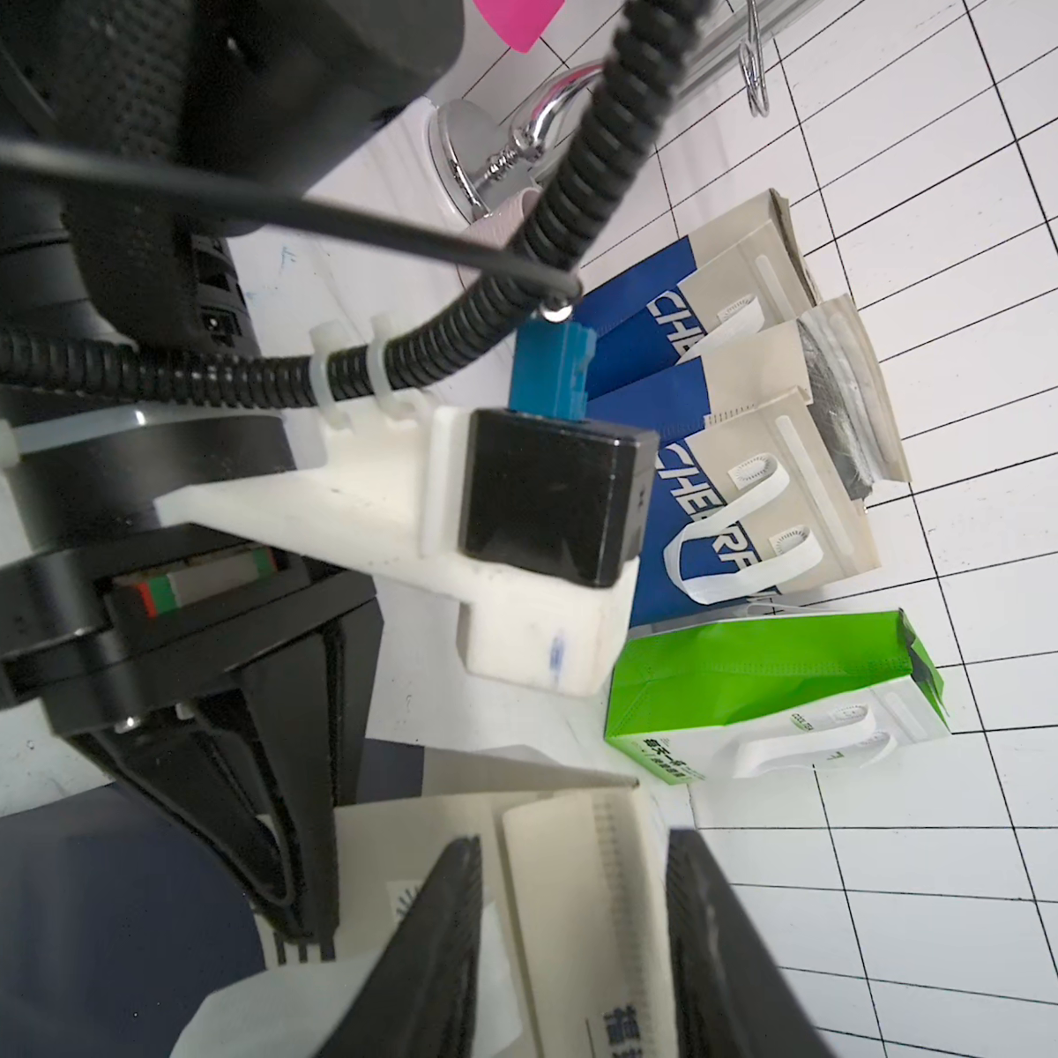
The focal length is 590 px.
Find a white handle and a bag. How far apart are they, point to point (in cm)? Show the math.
White handle: pixel (768, 755), depth ≈ 48.1 cm
Bag: pixel (739, 699), depth ≈ 49.7 cm
Gap in the image plane ≈ 4.3 cm
Depth gap = 49.7 - 48.1 = 1.6 cm
Total distance = sqrt(gap in the image plane^2 + depth gap^2) = sqrt(4.3^2 + 1.6^2) = 4.6 cm
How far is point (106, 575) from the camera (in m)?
0.108
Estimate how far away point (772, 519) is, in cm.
47.1
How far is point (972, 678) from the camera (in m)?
0.554
